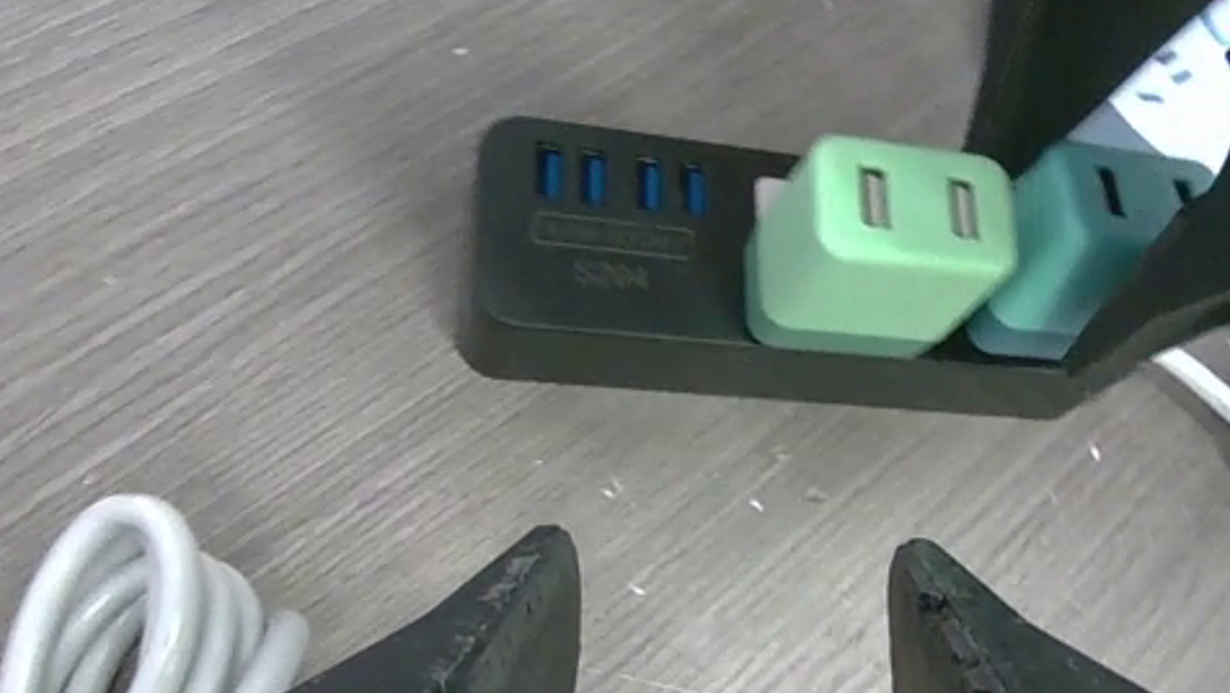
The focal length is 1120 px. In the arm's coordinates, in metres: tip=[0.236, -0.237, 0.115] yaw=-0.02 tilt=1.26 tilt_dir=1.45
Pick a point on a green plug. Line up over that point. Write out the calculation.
Green plug: pixel (885, 254)
Where the gripper would land: (600, 671)
Error right in the picture: about 0.035 m
Error up in the picture: about 0.064 m
Picture right, in the arm's axes = (cos(yaw), sin(yaw)) = (cos(-0.02), sin(-0.02)) = (1.000, -0.020)
Picture up, in the arm's axes = (-sin(yaw), cos(yaw)) = (0.020, 1.000)
Move = error right * picture right + error up * picture up = 0.035 * (1.000, -0.020) + 0.064 * (0.020, 1.000) = (0.036, 0.063) m
New position = tip + move = (0.236, -0.237) + (0.036, 0.063) = (0.272, -0.174) m
Distance to move = sqrt(0.036^2 + 0.063^2) = 0.073 m
Lined up to begin with (within 0.02 m)? 0.073 >= 0.02, so no
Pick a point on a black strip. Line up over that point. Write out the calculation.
Black strip: pixel (636, 319)
Where the gripper would land: (600, 671)
Error right in the picture: about -0.001 m
Error up in the picture: about 0.066 m
Picture right, in the arm's axes = (cos(yaw), sin(yaw)) = (cos(-0.02), sin(-0.02)) = (1.000, -0.020)
Picture up, in the arm's axes = (-sin(yaw), cos(yaw)) = (0.020, 1.000)
Move = error right * picture right + error up * picture up = -0.001 * (1.000, -0.020) + 0.066 * (0.020, 1.000) = (0.000, 0.066) m
New position = tip + move = (0.236, -0.237) + (0.000, 0.066) = (0.236, -0.171) m
Distance to move = sqrt(0.000^2 + 0.066^2) = 0.066 m
Lined up to begin with (within 0.02 m)? 0.066 >= 0.02, so no
